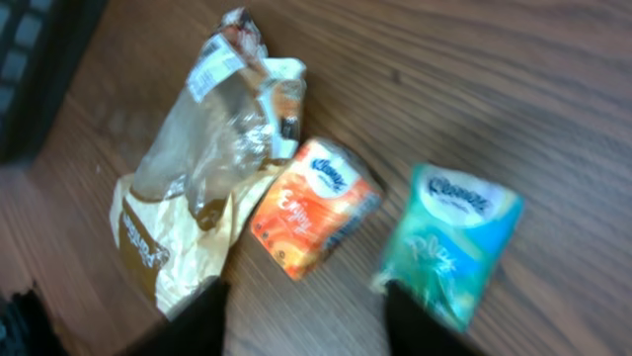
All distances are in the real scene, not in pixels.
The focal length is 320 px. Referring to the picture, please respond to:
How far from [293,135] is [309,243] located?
6.4cm

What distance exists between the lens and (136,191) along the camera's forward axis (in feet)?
0.792

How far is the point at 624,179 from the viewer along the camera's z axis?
148 millimetres

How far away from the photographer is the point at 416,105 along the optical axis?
19.0cm

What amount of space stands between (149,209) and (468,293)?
0.213m

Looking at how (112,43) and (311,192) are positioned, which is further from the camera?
(112,43)

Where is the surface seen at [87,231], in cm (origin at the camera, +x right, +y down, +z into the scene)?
(-23.1, 5.7, 32.5)

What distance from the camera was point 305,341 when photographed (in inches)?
8.39

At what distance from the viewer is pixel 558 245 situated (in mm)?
158

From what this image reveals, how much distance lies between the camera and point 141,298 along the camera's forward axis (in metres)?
0.287

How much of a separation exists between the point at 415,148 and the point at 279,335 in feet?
0.509

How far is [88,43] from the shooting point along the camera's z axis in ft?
1.098

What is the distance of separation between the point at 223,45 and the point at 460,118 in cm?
16.0

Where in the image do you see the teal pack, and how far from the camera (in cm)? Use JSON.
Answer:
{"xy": [449, 242], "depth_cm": 15.2}

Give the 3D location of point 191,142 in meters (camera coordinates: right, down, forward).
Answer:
(-0.082, -0.023, 0.215)

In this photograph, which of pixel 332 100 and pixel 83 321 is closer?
pixel 332 100

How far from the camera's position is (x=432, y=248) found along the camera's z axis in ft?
0.507

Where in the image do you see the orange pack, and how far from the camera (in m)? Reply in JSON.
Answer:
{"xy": [311, 207], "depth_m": 0.186}

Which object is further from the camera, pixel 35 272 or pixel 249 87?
pixel 35 272
